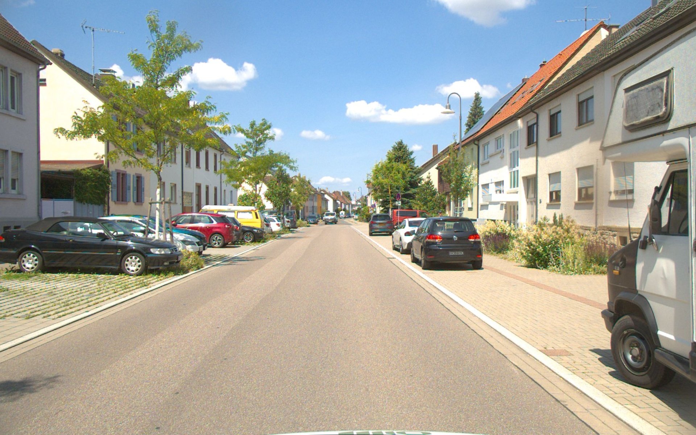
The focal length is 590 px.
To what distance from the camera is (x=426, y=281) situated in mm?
13853

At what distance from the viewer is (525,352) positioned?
6816 mm

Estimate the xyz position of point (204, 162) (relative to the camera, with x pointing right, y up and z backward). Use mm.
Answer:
(-13195, 4360, -51896)

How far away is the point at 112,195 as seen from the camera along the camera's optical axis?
31393 mm

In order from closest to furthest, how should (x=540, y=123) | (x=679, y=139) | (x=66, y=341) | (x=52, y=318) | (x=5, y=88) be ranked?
(x=679, y=139)
(x=66, y=341)
(x=52, y=318)
(x=5, y=88)
(x=540, y=123)

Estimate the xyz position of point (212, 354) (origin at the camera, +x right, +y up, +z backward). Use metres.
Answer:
(-1.57, -1.49, -6.51)

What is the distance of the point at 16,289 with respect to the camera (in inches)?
479

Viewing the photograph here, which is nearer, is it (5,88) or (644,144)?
(644,144)

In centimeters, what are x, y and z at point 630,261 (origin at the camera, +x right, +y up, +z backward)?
(256, -42, -541)

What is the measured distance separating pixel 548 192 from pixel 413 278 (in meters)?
15.5

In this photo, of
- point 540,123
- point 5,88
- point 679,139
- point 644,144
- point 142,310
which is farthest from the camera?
point 540,123

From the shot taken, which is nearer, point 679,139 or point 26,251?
point 679,139

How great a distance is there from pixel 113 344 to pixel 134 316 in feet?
7.22

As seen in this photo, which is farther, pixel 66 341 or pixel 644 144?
pixel 66 341

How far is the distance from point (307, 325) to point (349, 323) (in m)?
0.60

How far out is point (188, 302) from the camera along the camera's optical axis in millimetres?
10650

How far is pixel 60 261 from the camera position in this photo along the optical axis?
14720 millimetres

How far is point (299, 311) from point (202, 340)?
2352 mm

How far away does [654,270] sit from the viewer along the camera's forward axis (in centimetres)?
501

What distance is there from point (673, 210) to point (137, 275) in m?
13.1

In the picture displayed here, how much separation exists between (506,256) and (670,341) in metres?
16.3

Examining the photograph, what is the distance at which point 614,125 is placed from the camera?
5.26 metres

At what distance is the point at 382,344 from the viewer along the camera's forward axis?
703 cm
